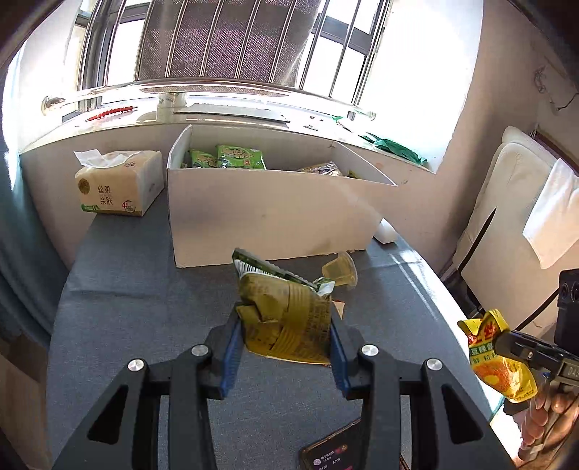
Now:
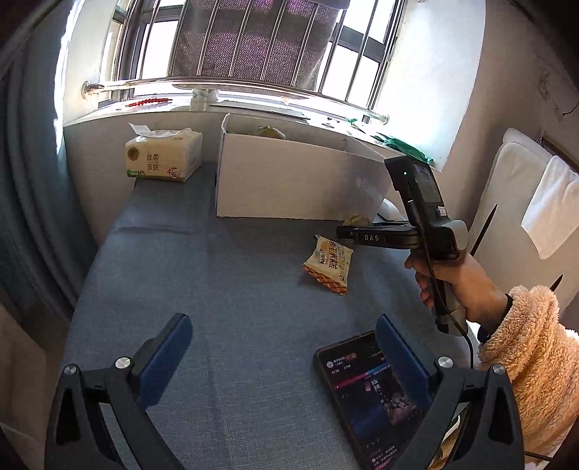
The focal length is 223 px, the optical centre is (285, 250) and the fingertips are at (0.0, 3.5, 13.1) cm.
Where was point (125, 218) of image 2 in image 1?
[77, 276]
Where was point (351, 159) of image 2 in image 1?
[331, 182]
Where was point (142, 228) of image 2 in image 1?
[93, 292]
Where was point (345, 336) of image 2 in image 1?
[334, 424]
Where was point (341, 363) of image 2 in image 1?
[330, 458]
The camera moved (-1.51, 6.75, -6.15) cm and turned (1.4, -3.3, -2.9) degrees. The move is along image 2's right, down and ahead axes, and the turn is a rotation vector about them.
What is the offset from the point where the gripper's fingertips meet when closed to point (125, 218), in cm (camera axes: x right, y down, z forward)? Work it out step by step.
In image 1: (77, 276)
Lens distortion: too large to triangulate
Depth by eye ≈ 25.4 cm
Right of the camera ≈ -22.6 cm
Down from the camera ≈ -4.6 cm
Offset = (right, down, depth) - fingertips = (-22.6, -4.6, 25.4) - (0.0, 3.5, 13.1) = (-22.6, -8.1, 12.3) cm
Is that point where the fingertips would close? no
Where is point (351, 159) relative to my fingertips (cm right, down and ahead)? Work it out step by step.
In image 1: (331, 182)
Lens distortion: too large to triangulate
Depth by eye ≈ 29.4 cm
Right of the camera ≈ 9.7 cm
Down from the camera ≈ -13.3 cm
Offset = (right, down, depth) - fingertips = (9.7, -13.3, 29.4) - (0.0, 3.5, 13.1) = (9.7, -16.8, 16.3) cm
Is that point where the fingertips would close? no
